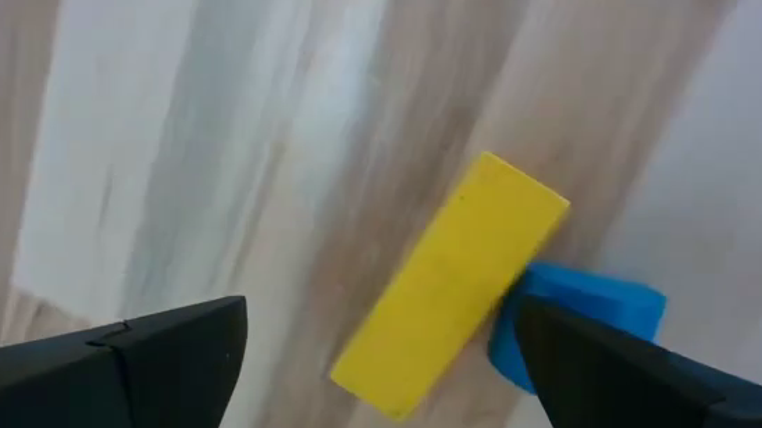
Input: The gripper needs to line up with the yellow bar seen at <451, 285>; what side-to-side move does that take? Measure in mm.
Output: 19 mm right
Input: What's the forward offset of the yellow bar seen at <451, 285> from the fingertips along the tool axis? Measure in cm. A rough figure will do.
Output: 1 cm
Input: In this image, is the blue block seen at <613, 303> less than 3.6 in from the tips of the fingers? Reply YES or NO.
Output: YES
